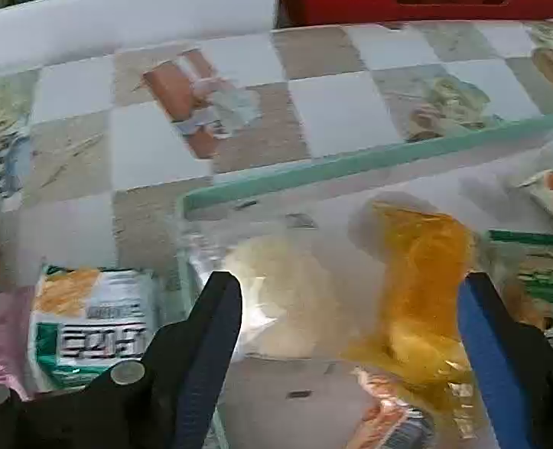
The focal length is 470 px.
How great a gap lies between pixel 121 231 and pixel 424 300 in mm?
163

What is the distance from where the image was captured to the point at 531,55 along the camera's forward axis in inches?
13.67

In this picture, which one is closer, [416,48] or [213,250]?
[213,250]

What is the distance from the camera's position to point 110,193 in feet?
0.875

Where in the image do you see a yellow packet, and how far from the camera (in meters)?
(420, 294), 0.196 meters

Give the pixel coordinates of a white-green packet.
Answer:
[91, 325]

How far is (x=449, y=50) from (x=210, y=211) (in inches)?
9.37

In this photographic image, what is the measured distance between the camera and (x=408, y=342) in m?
0.187

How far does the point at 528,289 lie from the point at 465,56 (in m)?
0.217

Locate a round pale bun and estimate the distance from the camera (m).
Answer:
[275, 302], 0.194 m

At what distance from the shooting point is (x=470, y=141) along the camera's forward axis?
10.49 inches

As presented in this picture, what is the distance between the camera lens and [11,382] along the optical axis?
0.183 metres

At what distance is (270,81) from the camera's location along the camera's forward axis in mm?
316

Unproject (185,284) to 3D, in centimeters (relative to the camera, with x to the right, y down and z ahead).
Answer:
(-4.2, 2.8, 21.2)

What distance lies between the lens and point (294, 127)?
296 millimetres

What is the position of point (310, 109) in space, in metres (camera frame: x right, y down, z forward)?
(0.022, -0.075, 0.304)

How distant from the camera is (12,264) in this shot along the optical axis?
240mm

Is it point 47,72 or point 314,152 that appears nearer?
point 314,152

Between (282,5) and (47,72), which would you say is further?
(282,5)

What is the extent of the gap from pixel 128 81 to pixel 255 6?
0.411ft
